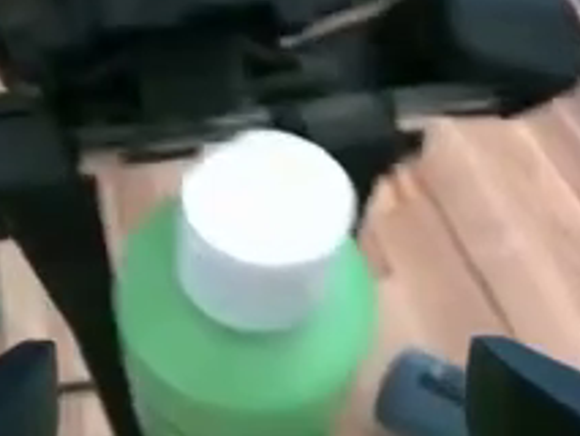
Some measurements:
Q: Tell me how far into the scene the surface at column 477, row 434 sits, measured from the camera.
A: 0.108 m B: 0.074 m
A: A
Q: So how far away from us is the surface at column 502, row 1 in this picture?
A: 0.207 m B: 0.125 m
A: A
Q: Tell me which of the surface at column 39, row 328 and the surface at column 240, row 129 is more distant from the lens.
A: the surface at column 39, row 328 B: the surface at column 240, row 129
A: A
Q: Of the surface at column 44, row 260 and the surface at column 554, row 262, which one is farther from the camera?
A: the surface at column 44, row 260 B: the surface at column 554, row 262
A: B
